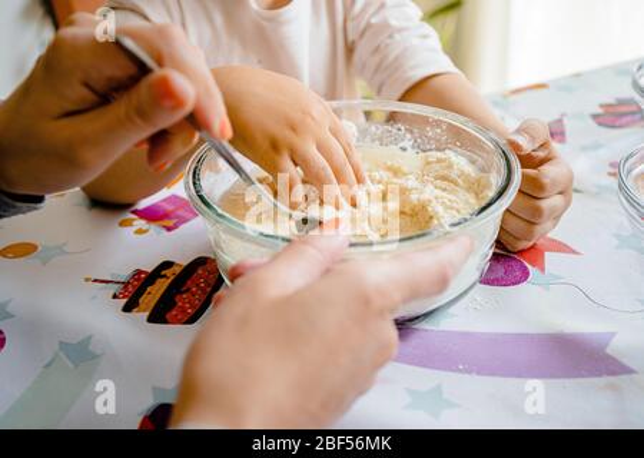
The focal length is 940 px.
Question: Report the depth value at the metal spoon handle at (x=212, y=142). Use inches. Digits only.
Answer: 21.7

